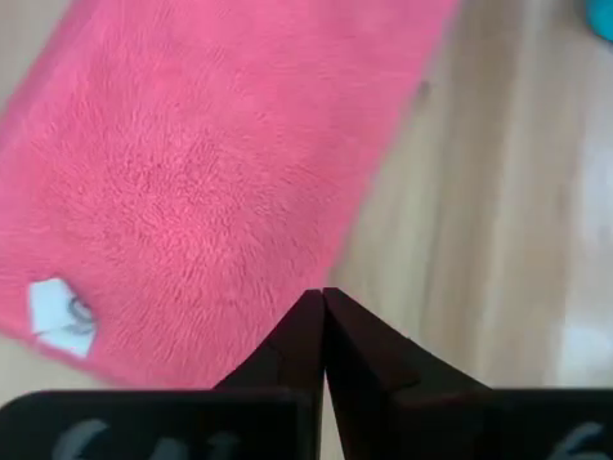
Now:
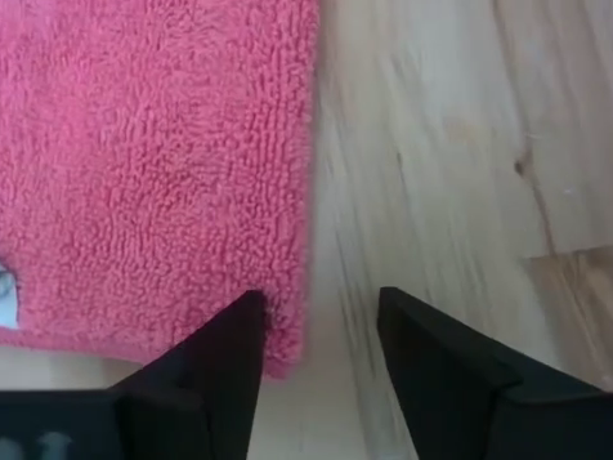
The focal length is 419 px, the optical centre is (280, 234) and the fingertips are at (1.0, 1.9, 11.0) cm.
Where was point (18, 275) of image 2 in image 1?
[100, 325]
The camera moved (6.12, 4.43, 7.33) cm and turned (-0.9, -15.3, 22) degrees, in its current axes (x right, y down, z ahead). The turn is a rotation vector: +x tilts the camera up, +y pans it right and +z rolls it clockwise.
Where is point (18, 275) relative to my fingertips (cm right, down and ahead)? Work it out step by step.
In image 1: (100, 325)
Lens distortion: small
Corrected for the turn = (100, 325) rotated by (0.9, 15.3, -22) degrees = (261, 349)
Disparity in x = 261 - 18 = 243 px
Pixels from centre = 261 - 280 = -19 px
Depth = (focal length * move right - pixels from centre * move ahead) / disparity = (419 * 6.12 - (-19) * 7.33) / 243 = (2564.28 - (-139.27)) / 243 = 2703.55 / 243 = 11.1 cm
Right of the camera = (x - centre x) * depth / focal length = (18 - 280) * 11.1 / 419 = -6.9 cm
Down from the camera = (y - centre y) * depth / focal length = (275 - 234) * 11.1 / 419 = 1.1 cm
From the fingertips = (right, down, depth) - fingertips = (-6.9, 1.1, 11.1) - (1.0, 1.9, 11.0) = (-7.9, -0.8, 0.1) cm
Between the fingers? no
